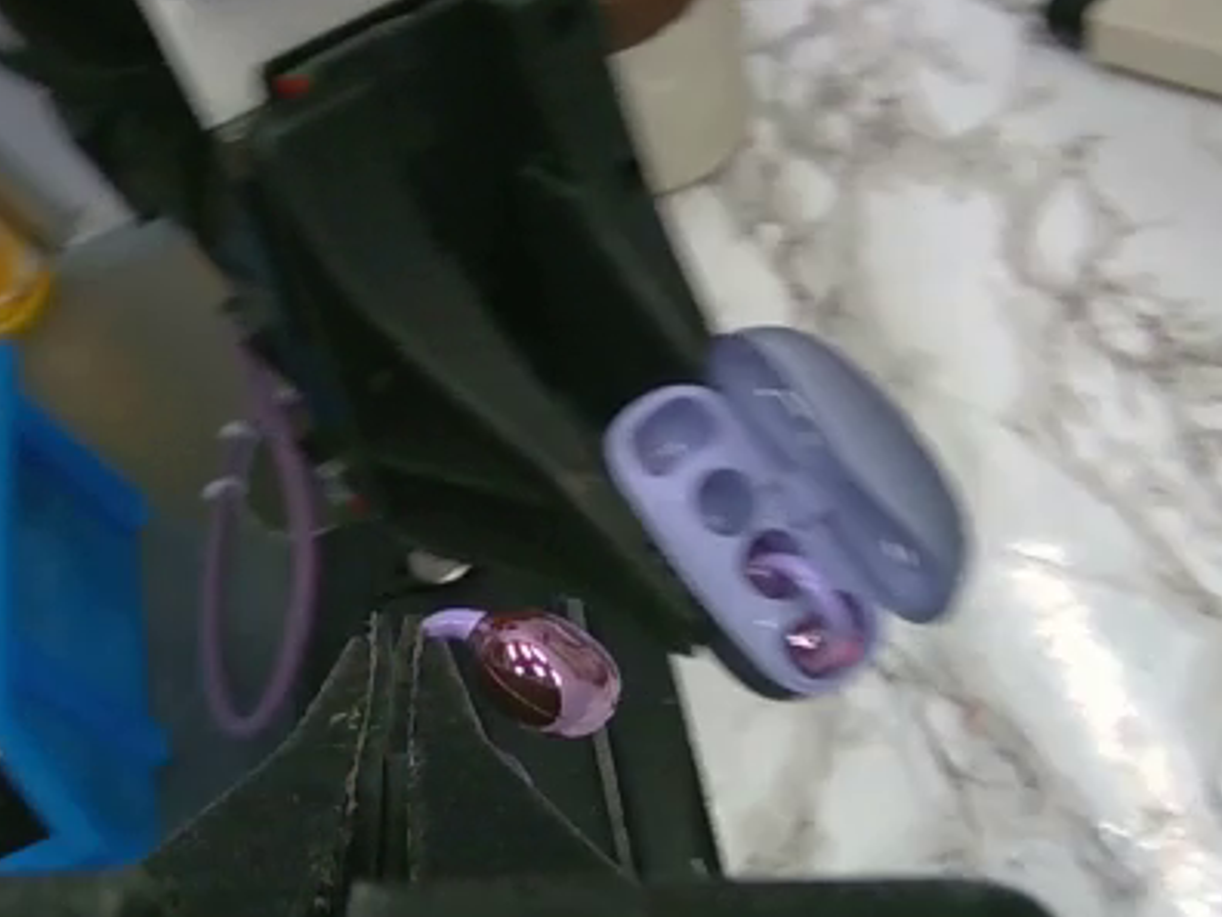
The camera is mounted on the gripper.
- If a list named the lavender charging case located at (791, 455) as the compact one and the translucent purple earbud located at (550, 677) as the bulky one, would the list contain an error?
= yes
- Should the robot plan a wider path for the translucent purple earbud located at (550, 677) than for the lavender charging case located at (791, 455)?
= no
